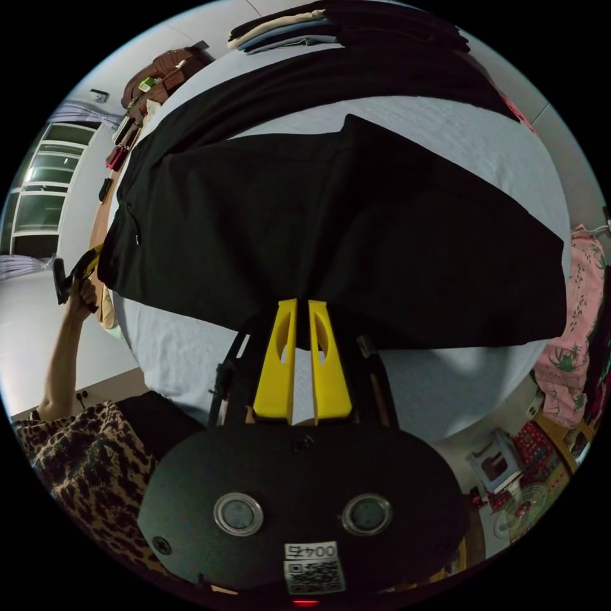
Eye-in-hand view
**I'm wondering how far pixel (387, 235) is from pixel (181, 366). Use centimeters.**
35.9

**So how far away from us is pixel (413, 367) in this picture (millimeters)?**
161

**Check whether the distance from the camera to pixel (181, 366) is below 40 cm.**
Yes

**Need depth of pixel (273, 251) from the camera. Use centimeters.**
18.0

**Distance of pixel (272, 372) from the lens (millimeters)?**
74

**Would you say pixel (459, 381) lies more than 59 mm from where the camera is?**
Yes

